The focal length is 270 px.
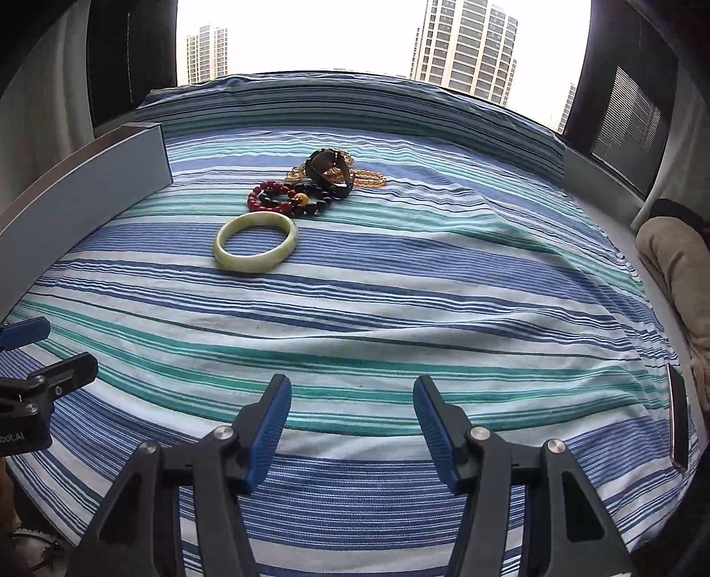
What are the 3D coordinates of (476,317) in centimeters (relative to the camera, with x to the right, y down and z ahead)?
(9.7, 0.9, 19.6)

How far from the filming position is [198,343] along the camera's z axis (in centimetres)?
16.0

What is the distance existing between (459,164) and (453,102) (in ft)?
0.66

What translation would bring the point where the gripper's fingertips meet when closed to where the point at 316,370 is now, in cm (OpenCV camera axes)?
(-2.2, 0.2, 2.9)

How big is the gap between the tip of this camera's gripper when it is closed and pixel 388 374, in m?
0.04

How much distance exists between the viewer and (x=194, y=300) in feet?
0.60

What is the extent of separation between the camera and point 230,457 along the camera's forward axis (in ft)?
0.22

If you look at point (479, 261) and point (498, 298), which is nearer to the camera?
point (498, 298)

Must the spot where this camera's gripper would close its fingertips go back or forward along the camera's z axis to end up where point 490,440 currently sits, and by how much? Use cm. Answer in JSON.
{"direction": "back", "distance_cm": 5.9}

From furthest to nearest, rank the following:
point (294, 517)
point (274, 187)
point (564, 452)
point (274, 187) → point (294, 517) → point (564, 452)

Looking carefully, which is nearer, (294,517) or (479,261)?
(294,517)

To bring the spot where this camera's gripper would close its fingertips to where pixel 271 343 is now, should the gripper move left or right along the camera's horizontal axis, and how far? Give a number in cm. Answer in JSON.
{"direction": "left", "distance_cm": 5.1}

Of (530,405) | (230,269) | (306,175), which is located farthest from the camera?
(306,175)

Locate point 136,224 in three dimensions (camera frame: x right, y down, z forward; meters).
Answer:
(-0.262, -0.099, 0.244)

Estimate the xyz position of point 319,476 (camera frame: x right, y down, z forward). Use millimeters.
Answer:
(-17, 86, 119)

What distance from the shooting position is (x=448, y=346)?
17.5cm

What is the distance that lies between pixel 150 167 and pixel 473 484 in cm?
44.5

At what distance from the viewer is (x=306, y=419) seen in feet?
0.45

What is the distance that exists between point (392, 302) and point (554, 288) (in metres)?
0.19

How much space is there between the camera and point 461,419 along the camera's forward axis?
84mm

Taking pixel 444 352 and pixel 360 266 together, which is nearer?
pixel 444 352

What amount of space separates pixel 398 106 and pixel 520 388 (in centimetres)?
58.9

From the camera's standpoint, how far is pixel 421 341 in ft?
0.57

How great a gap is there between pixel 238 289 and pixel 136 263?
0.13 m

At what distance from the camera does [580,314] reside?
0.21 metres

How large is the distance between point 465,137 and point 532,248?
1.313 ft

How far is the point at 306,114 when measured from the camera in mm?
497
